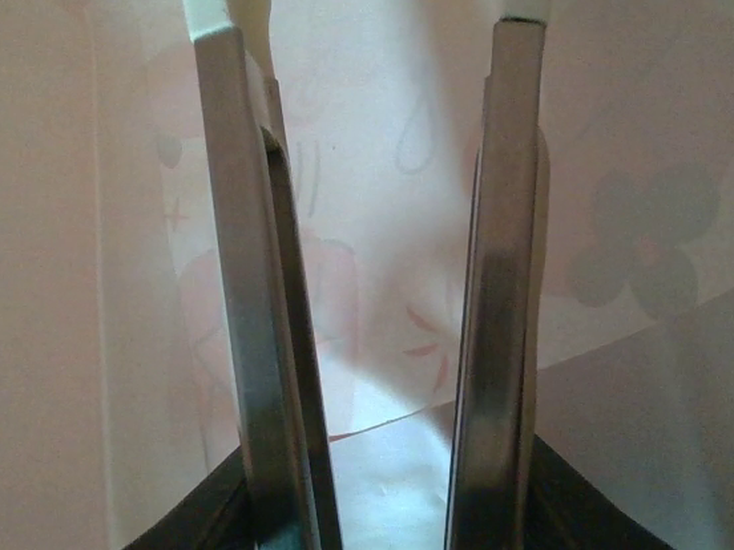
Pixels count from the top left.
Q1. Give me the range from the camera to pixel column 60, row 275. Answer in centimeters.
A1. About 25.6 centimeters.

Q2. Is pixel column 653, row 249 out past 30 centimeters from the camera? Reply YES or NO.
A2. NO

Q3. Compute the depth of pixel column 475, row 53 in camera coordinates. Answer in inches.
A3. Approximately 5.6 inches.

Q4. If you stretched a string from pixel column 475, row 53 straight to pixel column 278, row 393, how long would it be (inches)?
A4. It comes to 4.5 inches.

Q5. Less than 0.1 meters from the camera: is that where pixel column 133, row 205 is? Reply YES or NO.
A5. NO

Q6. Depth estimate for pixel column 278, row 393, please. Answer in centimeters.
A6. It's about 6.9 centimeters away.

